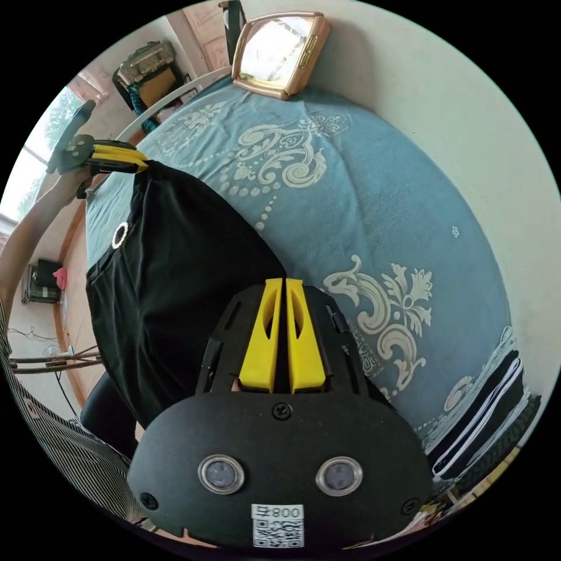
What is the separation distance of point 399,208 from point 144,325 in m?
0.474

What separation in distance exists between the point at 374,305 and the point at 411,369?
13.6 centimetres

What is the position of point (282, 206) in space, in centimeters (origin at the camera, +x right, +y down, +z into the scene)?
(-0.1, -12.6, 24.6)

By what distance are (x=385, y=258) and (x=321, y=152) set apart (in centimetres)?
22.8

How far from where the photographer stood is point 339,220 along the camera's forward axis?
233 mm

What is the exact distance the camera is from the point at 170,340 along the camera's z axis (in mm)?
214

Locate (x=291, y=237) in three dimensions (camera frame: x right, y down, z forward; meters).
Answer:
(0.013, -0.071, 0.240)

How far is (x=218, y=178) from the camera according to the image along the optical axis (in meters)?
0.266

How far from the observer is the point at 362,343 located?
0.216m

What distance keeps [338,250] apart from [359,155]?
0.208 m

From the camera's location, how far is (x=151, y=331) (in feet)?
0.689

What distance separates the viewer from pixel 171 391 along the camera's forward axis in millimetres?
204

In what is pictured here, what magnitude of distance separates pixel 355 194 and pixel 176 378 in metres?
0.420

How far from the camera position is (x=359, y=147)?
23.5 centimetres

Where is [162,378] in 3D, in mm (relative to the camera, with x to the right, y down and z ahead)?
(-201, 156, 204)

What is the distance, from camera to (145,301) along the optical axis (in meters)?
0.223

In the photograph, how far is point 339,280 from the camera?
227 millimetres

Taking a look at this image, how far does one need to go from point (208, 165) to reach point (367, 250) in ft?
1.164
